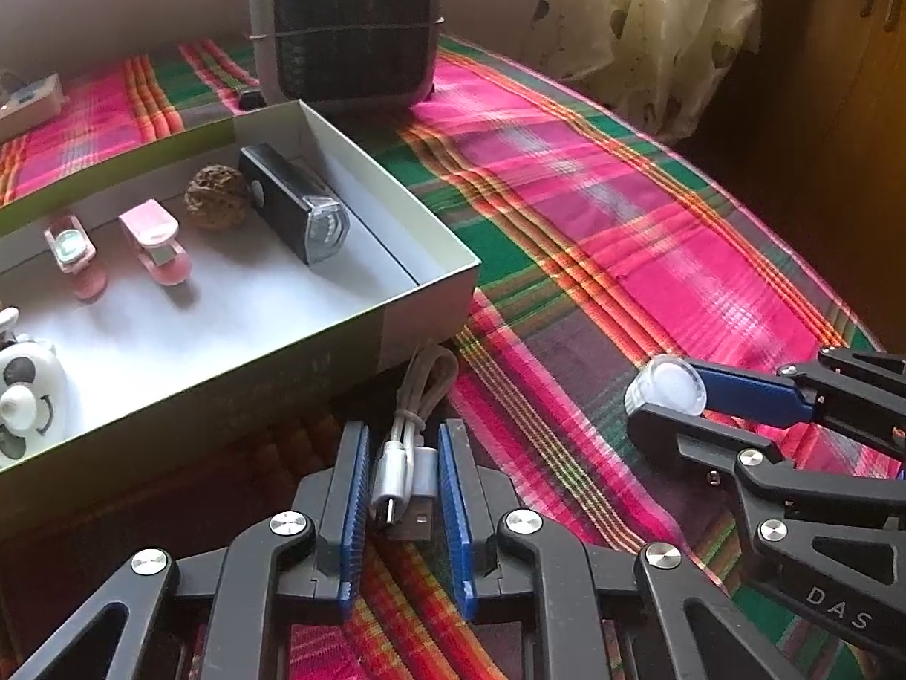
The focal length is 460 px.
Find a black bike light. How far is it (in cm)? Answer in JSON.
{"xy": [295, 203], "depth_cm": 17.0}
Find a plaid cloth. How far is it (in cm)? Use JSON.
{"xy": [589, 229], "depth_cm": 22.4}
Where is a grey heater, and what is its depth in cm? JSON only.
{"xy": [347, 17], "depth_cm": 22.4}
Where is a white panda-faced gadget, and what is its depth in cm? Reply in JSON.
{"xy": [21, 400], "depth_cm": 10.6}
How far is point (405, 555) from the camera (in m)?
0.118
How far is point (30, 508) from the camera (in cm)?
9.4
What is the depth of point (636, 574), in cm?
6.4
